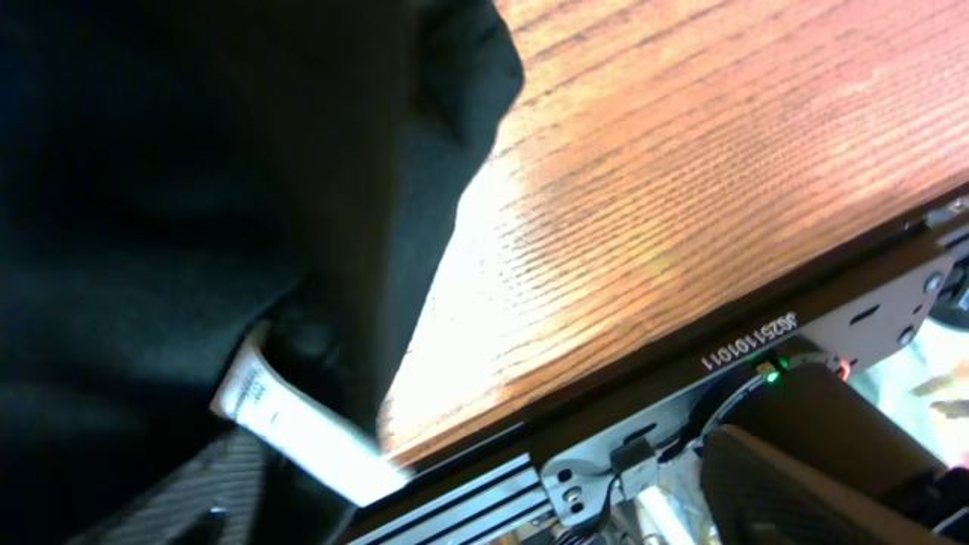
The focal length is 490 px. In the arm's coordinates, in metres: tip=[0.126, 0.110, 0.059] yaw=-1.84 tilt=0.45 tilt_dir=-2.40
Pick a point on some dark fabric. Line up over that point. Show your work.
Dark fabric: at (247, 138)
Going straight down, the gripper lands at: (399, 267)
Gap right in the image ~ -0.029 m
Gap up in the image ~ 0.043 m
Image right, in the arm's axes = (cos(yaw), sin(yaw)) = (cos(-1.84), sin(-1.84)) = (-0.266, -0.964)
Image up, in the arm's axes = (-sin(yaw), cos(yaw)) = (0.964, -0.266)
Move = gap right * image right + gap up * image up = -0.029 * (-0.266, -0.964) + 0.043 * (0.964, -0.266) = (0.049, 0.017) m
Goal = tip + move = (0.126, 0.110) + (0.049, 0.017) = (0.175, 0.127) m
Distance to move = sqrt(0.049**2 + 0.017**2) = 0.052 m
Lined up before moving (within 0.02 m)? 0.052 >= 0.02, so no
